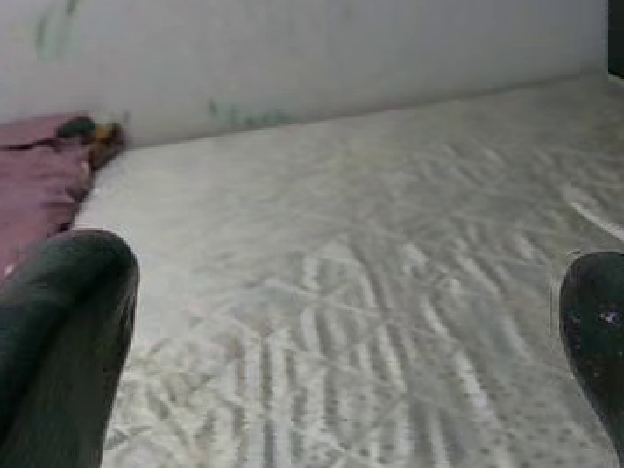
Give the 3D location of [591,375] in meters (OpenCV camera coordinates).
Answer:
(0.037, 0.019, 0.096)

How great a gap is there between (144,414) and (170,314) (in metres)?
0.19

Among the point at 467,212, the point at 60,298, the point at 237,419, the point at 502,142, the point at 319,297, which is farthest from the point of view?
the point at 502,142

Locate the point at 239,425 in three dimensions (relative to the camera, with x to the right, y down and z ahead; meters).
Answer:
(-0.070, 0.183, 0.687)

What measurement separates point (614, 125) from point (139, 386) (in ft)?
3.06

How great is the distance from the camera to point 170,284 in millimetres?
958

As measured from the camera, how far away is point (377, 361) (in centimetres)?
74.7

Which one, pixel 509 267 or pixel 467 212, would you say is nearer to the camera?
pixel 509 267

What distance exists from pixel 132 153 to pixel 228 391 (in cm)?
87.0

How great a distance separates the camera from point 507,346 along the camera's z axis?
74.1 cm

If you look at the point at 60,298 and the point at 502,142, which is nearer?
the point at 60,298

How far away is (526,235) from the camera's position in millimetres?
949

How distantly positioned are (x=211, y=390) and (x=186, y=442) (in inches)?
3.02

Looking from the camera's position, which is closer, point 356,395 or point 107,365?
point 107,365

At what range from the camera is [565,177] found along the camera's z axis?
1.09m

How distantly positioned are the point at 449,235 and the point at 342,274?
0.545ft

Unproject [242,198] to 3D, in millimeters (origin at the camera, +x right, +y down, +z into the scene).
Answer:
(-116, -59, 1193)

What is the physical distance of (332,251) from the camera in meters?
0.98

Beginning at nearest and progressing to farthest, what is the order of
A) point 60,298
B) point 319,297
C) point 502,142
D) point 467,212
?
1. point 60,298
2. point 319,297
3. point 467,212
4. point 502,142

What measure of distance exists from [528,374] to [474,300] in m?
0.14

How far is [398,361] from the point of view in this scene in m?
0.74

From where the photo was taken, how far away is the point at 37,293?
0.258ft

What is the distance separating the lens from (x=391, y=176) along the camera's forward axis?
119.1 cm
